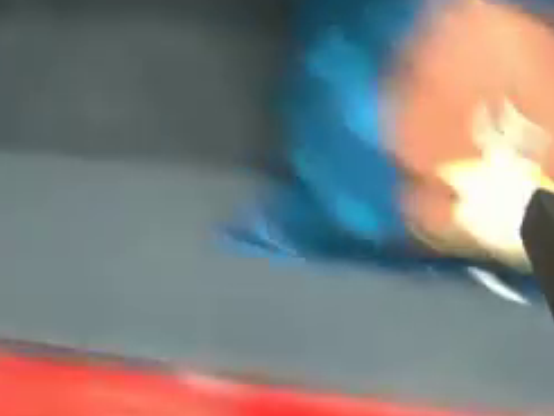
farther from camera: the spot at pixel (202,204) or the blue bear bag seen at (514,50)? Tell me briefly. The spot at pixel (202,204) is deeper.
For the spot at pixel (247,148) and the spot at pixel (186,360), whose distance to the camera is larger? Tell me briefly. My answer is the spot at pixel (247,148).
If I'm looking through this camera, how far away is the spot at pixel (272,324)? Round it. Tell me briefly. 0.30 m.
Please tell me the depth of the spot at pixel (505,44) as seen from the camera. Round it. Tell me briefly. I'd estimate 0.27 m.
What's the range from the camera to the spot at pixel (478,177)? Round it. Tell me briefly. Approximately 0.28 m.
